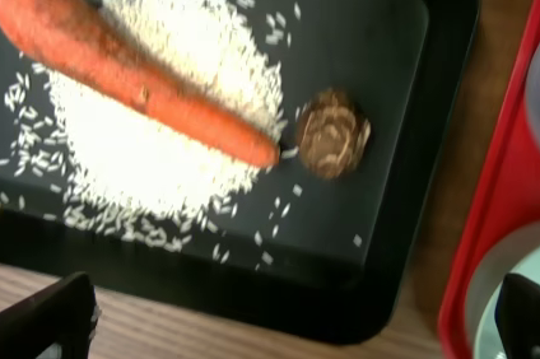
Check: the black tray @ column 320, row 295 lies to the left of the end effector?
No.
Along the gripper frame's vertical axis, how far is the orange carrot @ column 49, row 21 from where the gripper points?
1.7 inches up.
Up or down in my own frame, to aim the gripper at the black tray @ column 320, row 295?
Down.
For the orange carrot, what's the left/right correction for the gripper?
4.3 inches left.
